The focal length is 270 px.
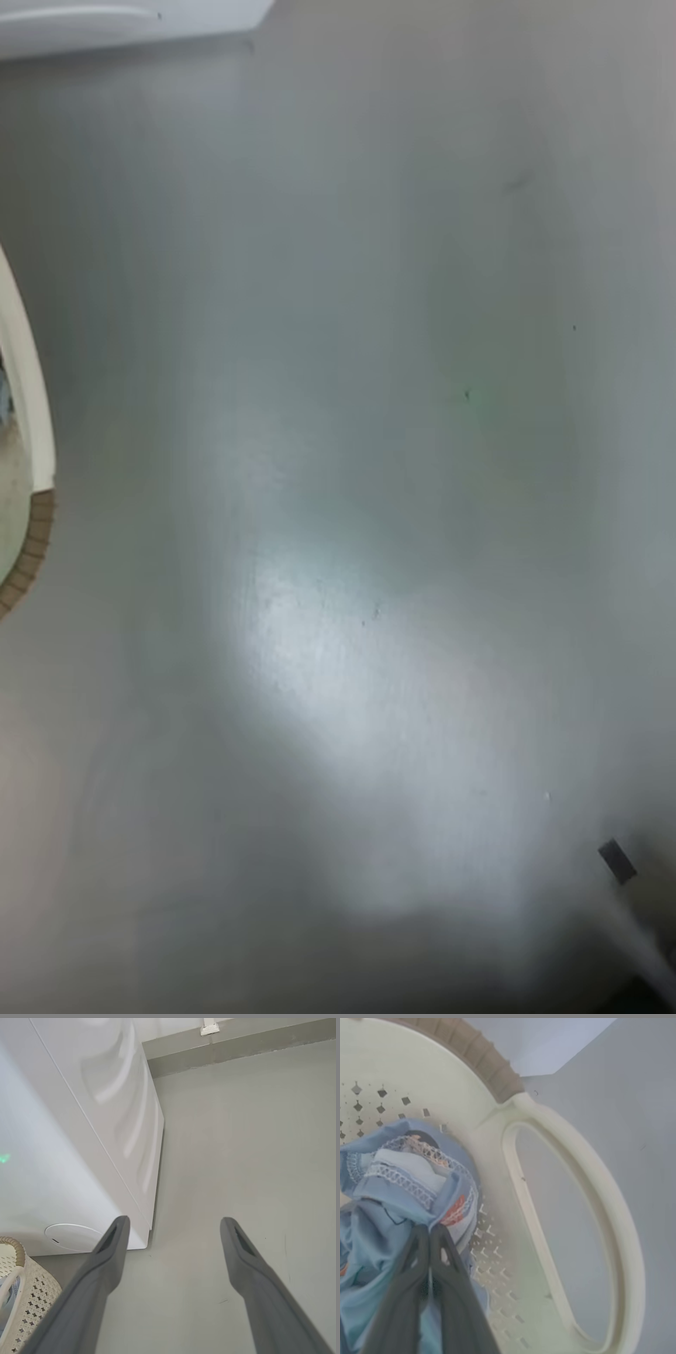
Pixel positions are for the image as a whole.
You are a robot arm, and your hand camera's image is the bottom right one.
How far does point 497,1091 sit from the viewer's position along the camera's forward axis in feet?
0.320

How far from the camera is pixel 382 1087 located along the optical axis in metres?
0.110

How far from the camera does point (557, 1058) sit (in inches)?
9.28

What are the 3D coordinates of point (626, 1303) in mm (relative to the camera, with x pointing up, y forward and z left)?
(-34, 89, -34)

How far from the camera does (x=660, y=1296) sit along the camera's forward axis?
325 millimetres

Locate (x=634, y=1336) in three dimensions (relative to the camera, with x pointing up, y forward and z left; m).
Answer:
(-0.047, 0.094, -0.038)

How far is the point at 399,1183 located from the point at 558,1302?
0.253 ft

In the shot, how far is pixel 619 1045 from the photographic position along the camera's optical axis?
0.369m

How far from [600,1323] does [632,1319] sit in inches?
8.59

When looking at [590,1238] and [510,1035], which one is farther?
[590,1238]

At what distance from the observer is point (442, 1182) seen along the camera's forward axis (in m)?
0.103

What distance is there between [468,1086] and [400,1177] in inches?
1.75

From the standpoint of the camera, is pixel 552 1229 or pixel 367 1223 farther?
pixel 552 1229

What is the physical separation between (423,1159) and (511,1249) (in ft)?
0.180

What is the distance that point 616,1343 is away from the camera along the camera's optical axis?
0.315ft

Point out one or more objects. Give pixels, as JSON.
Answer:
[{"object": "light blue clothes", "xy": [345, 1255]}]

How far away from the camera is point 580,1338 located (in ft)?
0.359

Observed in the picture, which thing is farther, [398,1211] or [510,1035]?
[510,1035]
